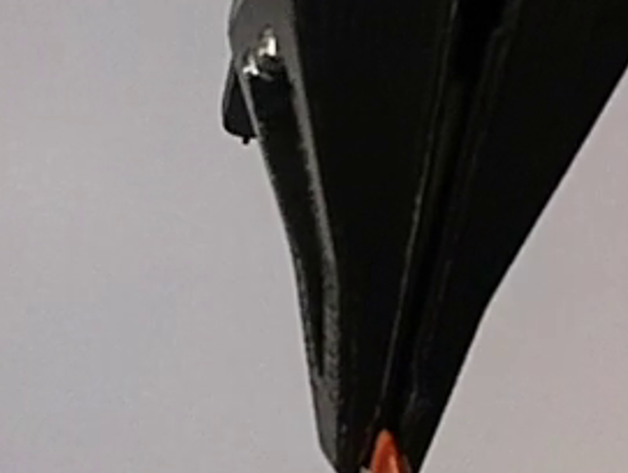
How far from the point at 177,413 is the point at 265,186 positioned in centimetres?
20.8

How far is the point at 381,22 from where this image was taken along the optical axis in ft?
0.282

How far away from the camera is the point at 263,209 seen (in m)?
0.648

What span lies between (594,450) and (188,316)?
0.353 meters

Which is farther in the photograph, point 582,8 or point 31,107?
point 31,107

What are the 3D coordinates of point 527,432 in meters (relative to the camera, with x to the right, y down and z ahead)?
(0.167, 0.158, 0.596)

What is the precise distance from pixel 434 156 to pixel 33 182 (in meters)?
0.661

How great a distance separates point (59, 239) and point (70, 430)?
171 millimetres

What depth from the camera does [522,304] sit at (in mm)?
600

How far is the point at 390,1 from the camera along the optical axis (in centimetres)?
8.5

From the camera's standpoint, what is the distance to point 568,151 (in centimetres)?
9.7

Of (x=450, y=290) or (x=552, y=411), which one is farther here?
(x=552, y=411)

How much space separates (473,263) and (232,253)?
1.831ft

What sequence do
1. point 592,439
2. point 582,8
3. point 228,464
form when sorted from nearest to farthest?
point 582,8
point 592,439
point 228,464

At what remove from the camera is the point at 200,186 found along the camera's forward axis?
66.1 centimetres

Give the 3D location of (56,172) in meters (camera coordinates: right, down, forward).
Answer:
(-0.236, -0.056, 0.691)

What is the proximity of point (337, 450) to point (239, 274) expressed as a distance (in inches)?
21.27

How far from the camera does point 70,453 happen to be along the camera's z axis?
2.234 ft

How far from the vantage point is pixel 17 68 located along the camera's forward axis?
70.5 cm

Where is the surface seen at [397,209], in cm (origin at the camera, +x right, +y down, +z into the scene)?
(1.0, -0.3, 9.6)

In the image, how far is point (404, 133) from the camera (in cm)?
9.2

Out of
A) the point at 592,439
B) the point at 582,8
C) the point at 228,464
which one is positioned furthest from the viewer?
the point at 228,464
